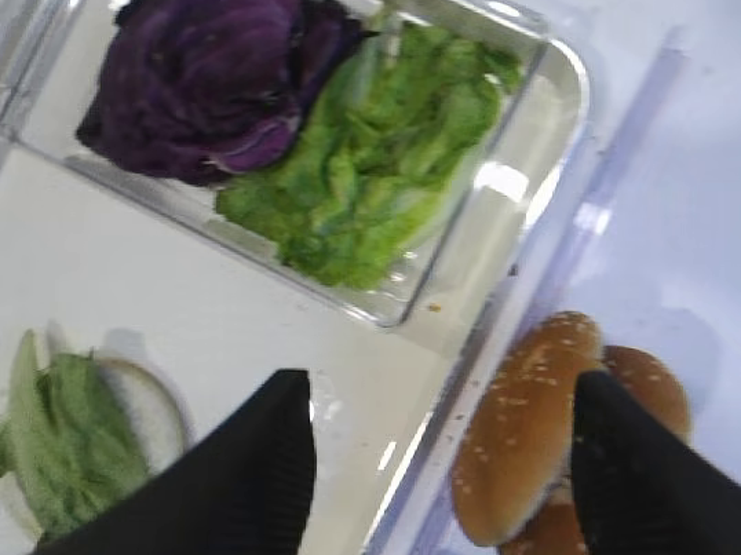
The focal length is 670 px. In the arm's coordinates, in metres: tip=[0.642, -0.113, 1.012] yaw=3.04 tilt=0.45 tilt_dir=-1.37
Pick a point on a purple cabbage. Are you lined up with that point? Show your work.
Purple cabbage: pixel (222, 57)
Spot straight below the gripper: (498, 331)
Gap right in the picture ~ -0.113 m
Gap up in the picture ~ 0.115 m
Picture right, in the arm's axes = (cos(yaw), sin(yaw)) = (cos(3.04), sin(3.04)) = (-0.995, 0.101)
Picture up, in the arm's axes = (-sin(yaw), cos(yaw)) = (-0.101, -0.995)
Move = gap right * picture right + gap up * picture up = -0.113 * (-0.995, 0.101) + 0.115 * (-0.101, -0.995) = (0.101, -0.126) m
Goal = tip + move = (0.642, -0.113) + (0.101, -0.126) = (0.743, -0.239) m
Distance to move = sqrt(0.101**2 + (-0.126)**2) = 0.161 m
Lined up (within 0.02 m)? 0.161 >= 0.02, so no
